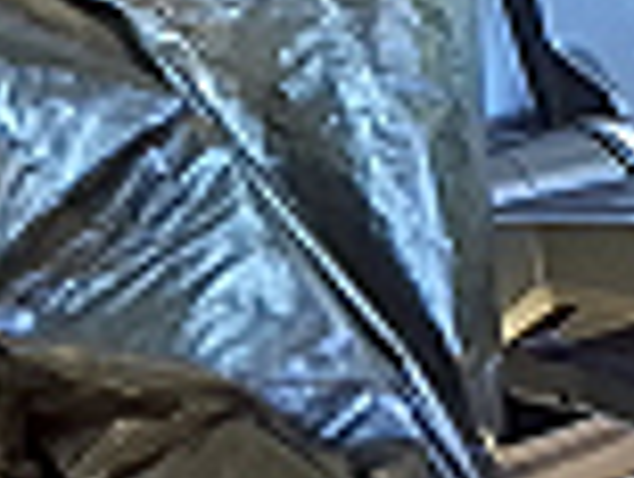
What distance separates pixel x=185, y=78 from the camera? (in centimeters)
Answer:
13.0
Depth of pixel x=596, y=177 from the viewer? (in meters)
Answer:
0.379
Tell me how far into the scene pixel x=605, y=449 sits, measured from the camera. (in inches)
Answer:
18.1
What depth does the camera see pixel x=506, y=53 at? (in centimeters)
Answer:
50.1
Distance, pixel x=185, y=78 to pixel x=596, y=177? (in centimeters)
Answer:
30.0
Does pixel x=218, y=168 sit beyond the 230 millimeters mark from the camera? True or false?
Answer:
false
